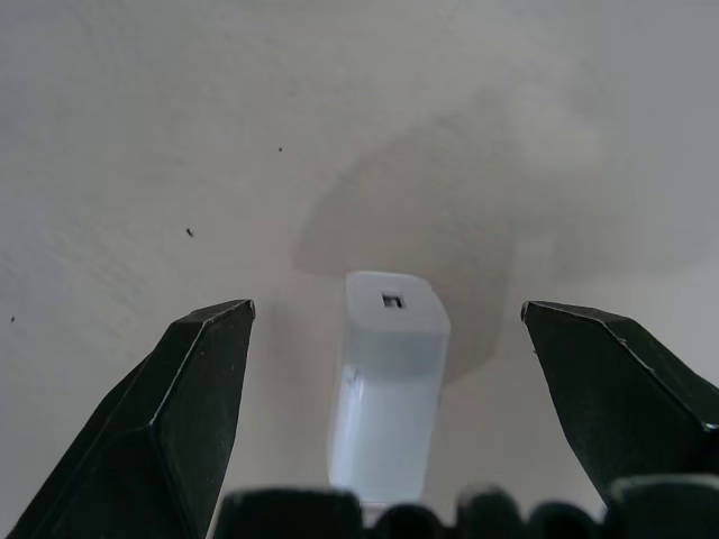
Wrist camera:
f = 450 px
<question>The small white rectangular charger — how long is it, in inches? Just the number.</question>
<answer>2.3</answer>
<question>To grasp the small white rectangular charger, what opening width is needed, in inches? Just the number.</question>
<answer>0.9</answer>
